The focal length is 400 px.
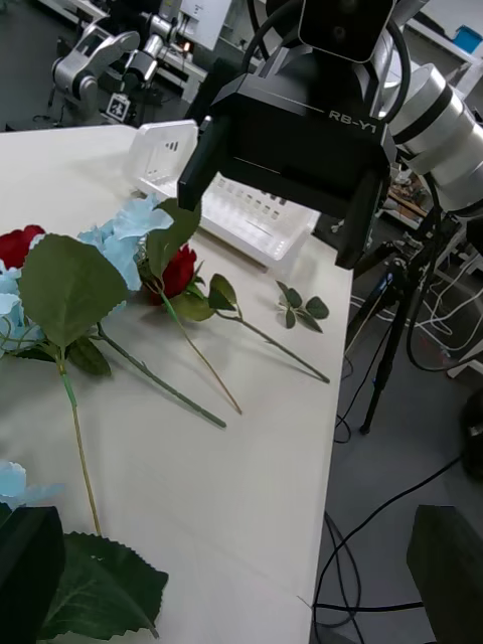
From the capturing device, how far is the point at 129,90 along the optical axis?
6.008 feet

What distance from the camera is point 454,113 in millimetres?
402

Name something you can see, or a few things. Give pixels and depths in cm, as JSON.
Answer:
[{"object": "tripod", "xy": [393, 336], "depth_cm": 144.8}]

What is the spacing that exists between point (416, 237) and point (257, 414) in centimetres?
102.7

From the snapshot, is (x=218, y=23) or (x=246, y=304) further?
(x=218, y=23)

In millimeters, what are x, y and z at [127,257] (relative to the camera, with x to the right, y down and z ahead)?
(-114, -66, 401)

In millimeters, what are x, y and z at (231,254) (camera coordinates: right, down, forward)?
(-14, -130, 756)

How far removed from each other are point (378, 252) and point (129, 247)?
111.7cm

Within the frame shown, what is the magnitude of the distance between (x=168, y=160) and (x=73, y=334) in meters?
0.612

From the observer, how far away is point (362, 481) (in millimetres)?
1614

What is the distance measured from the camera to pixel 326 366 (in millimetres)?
615

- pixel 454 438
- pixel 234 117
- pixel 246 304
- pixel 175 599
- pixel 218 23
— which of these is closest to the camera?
pixel 234 117

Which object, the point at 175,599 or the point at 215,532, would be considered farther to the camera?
the point at 215,532

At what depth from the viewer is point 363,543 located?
1407 millimetres

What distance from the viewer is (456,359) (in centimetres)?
297.7

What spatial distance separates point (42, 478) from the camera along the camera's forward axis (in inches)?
12.19

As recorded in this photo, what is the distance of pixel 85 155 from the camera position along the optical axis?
31.08 inches

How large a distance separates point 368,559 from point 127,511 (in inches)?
53.66
